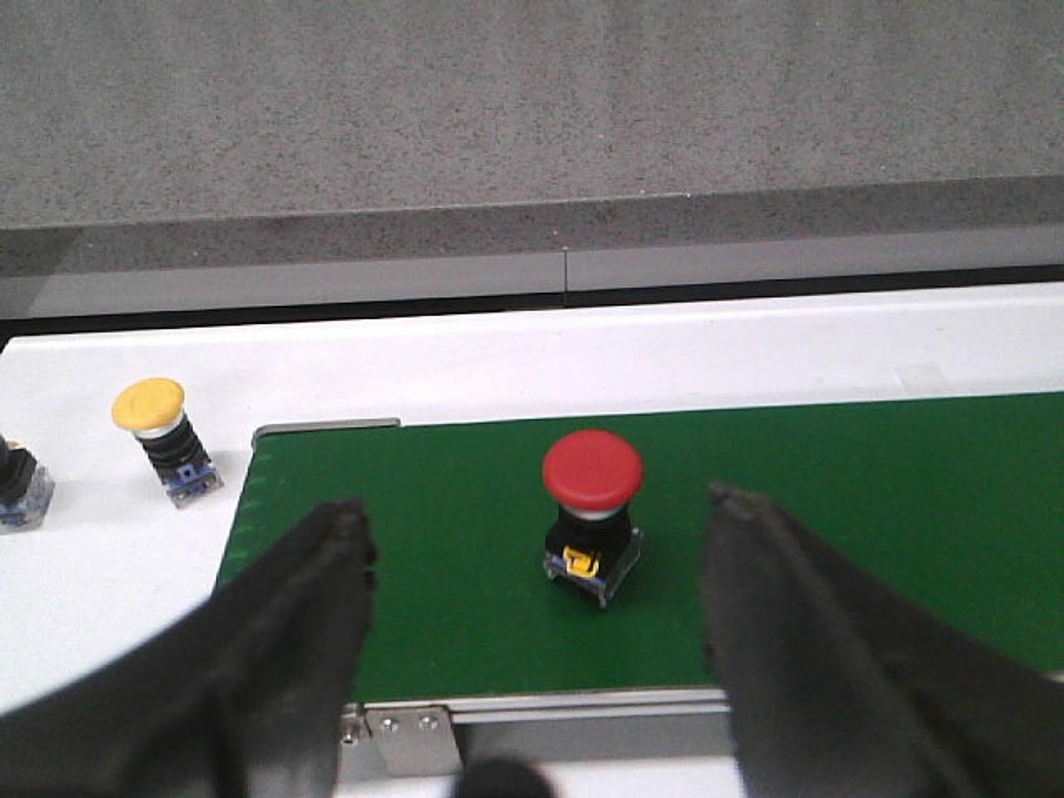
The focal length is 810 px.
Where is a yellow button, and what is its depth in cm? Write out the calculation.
Pixel: (150, 406)
Opposite edges: (113, 403), (182, 403)
Size in the image = 182 - 113 = 69 px
Real size ≈ 3.6 cm
Distance from the camera = focal length * real size / size in the image = 810 * 3.6 / 69 = 42.3 cm
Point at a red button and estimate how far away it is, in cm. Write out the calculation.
Pixel: (592, 469)
Opposite edges: (544, 469), (642, 469)
Size in the image = 642 - 544 = 98 px
Real size ≈ 4.0 cm
Distance from the camera = focal length * real size / size in the image = 810 * 4.0 / 98 = 33.1 cm
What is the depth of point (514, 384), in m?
0.54
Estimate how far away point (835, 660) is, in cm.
7.8
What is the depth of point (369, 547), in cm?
11.0
